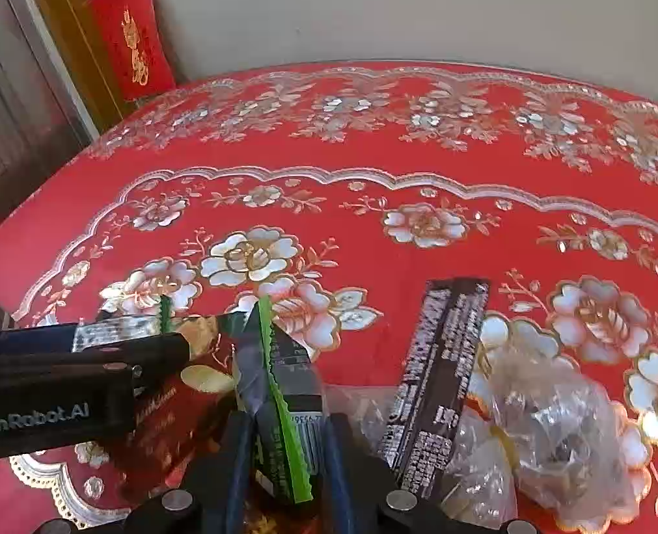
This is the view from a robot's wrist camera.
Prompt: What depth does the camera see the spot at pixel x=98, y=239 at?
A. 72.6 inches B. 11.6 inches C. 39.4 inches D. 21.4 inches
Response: B.

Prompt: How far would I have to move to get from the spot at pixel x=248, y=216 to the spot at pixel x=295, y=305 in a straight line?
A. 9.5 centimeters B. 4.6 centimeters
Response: A.

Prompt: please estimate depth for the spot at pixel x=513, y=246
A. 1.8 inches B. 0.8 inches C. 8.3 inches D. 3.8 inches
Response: C.

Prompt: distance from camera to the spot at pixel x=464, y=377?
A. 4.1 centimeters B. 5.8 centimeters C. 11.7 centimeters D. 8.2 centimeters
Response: C.

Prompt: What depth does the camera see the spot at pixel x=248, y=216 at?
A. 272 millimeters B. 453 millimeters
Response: A.

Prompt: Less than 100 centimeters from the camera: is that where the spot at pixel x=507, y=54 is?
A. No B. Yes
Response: B.

